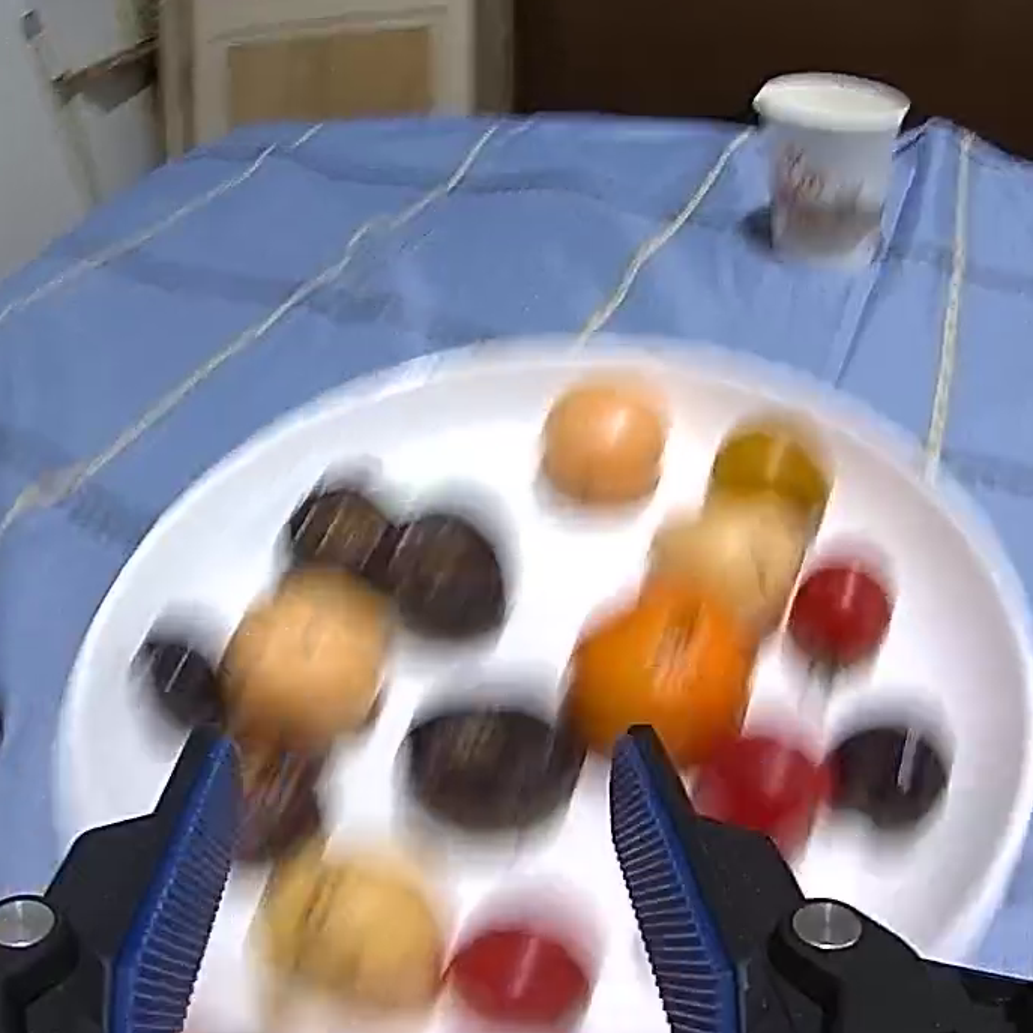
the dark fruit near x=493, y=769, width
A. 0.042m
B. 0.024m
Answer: A
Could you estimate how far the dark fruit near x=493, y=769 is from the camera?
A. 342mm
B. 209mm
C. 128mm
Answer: B
